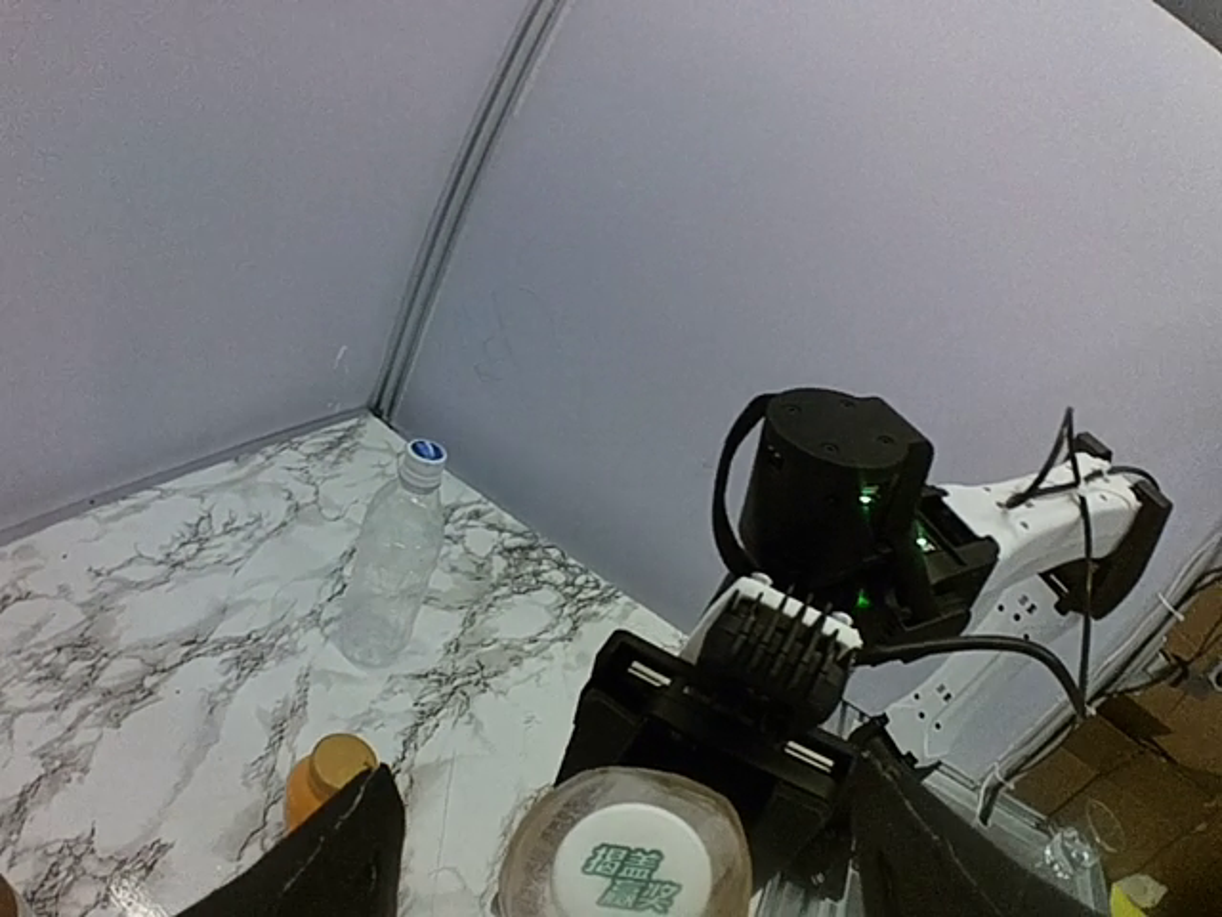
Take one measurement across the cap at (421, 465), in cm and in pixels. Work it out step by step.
Actual span: about 3.5 cm
Edge pixels: (416, 488), (427, 439)
Span in the image = sqrt((427 - 416)^2 + (488 - 439)^2) = 50 px
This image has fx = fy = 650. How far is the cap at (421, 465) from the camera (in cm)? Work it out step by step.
Distance from the camera = focal length * actual span / span in the image = 650 * 3.5 / 50 = 45.5 cm
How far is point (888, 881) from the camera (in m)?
0.077
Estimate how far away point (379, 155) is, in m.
0.624
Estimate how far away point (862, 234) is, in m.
0.620
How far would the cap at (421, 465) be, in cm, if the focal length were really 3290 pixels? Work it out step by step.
Distance from the camera = focal length * actual span / span in the image = 3290 * 3.5 / 50 = 230.3 cm
